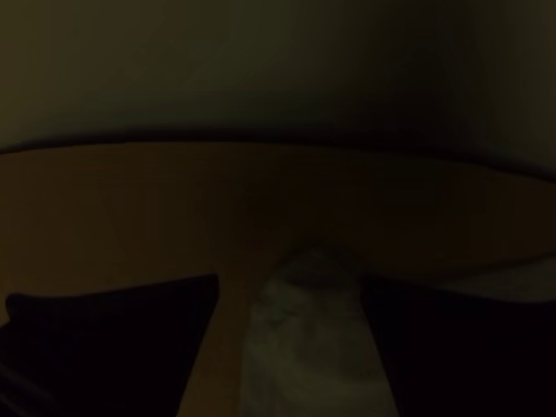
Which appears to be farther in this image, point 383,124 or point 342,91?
point 383,124

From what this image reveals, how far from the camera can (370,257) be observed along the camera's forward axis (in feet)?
0.52

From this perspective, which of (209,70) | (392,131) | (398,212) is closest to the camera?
(209,70)

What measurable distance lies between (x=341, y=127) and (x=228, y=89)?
0.08m

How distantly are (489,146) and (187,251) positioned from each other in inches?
10.17

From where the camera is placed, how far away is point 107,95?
15.0 cm

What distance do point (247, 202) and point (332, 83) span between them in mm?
88

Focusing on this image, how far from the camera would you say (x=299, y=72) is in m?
0.15

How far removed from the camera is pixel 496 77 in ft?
0.41

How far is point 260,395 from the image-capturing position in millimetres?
126

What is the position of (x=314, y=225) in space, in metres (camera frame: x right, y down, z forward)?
(0.021, 0.010, 0.163)

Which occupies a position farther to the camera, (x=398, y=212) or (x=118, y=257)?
(x=398, y=212)

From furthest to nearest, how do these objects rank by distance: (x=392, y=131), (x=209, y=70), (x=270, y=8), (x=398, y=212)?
(x=392, y=131) > (x=398, y=212) > (x=209, y=70) > (x=270, y=8)

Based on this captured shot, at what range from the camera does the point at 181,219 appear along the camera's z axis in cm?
15.9

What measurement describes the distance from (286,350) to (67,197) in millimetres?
175

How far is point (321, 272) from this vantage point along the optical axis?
152 millimetres

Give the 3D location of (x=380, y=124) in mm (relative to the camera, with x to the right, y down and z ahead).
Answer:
(73, -61, 186)

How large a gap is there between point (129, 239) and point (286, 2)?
0.504 ft

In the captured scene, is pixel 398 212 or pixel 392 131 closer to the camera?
pixel 398 212

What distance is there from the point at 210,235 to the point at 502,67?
0.690ft

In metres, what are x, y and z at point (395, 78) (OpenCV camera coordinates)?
(0.070, -0.078, 0.145)

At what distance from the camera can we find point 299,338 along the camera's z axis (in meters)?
0.14

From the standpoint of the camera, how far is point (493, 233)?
0.553 feet
